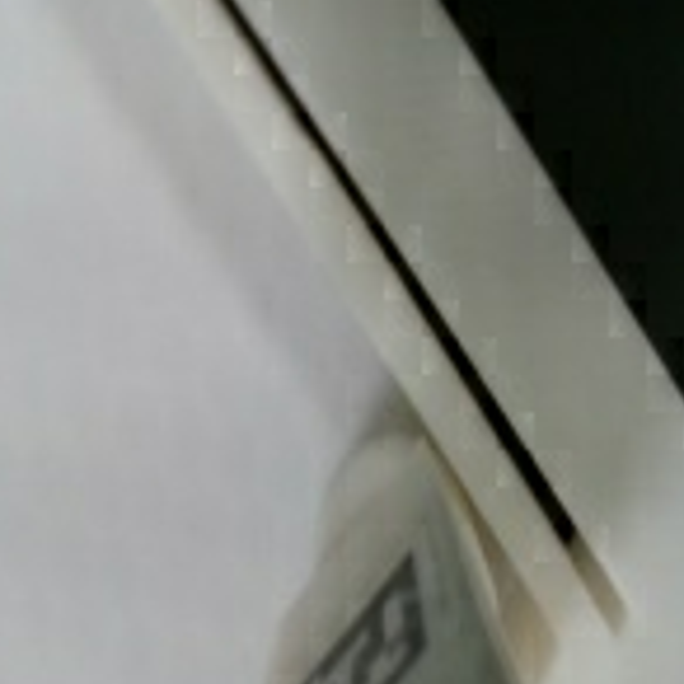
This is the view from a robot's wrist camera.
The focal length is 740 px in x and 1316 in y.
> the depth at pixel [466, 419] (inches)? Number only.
4.7
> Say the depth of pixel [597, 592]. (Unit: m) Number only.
0.119
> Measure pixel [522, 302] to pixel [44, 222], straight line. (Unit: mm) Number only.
87
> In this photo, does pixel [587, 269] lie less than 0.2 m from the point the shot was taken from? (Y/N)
Y
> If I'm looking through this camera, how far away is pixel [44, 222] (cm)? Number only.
14.1
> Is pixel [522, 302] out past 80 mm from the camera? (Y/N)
Y
